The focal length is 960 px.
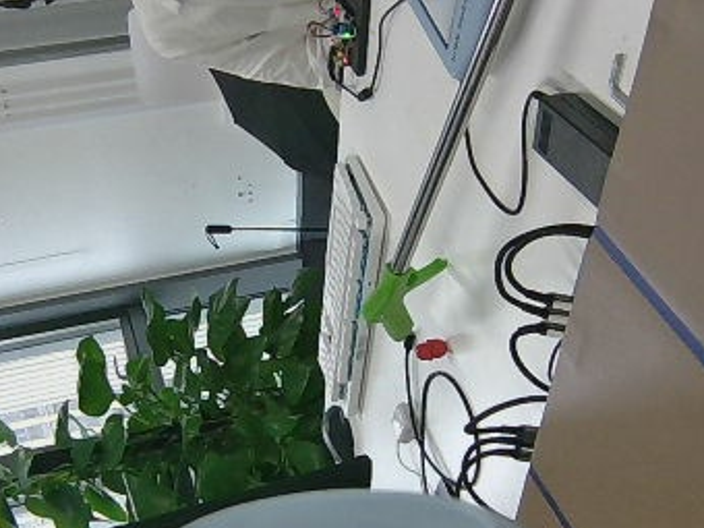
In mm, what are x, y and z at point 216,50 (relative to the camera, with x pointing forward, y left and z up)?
(1612, 227, 357)

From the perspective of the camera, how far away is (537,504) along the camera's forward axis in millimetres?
778

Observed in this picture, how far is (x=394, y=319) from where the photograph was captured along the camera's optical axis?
41.28 inches

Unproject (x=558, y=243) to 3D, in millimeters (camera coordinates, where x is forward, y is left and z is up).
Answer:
(805, -168, 17)

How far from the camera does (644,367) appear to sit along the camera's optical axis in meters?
0.599

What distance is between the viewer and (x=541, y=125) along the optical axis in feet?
2.483

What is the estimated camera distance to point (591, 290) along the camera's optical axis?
640mm

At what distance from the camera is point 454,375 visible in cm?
109.8

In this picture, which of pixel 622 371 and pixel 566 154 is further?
pixel 566 154

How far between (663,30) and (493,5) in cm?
24.3

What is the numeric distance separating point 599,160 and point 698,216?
6.83 inches

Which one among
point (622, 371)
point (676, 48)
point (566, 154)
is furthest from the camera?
point (566, 154)

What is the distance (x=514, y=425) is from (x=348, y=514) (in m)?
0.745

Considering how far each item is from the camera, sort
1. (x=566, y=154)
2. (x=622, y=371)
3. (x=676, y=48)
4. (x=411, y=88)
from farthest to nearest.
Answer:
(x=411, y=88) > (x=566, y=154) > (x=622, y=371) > (x=676, y=48)

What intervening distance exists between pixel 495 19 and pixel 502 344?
0.344 meters

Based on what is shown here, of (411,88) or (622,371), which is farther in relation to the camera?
(411,88)

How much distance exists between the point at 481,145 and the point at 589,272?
1.023ft

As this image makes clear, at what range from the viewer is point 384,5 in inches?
43.55

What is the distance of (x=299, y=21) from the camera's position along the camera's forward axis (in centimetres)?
156.4

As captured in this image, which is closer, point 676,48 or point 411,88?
point 676,48

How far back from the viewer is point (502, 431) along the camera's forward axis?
0.865m

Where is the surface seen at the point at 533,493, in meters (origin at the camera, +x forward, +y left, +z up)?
(0.778, -0.145, -0.184)

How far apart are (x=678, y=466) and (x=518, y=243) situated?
20.9 cm
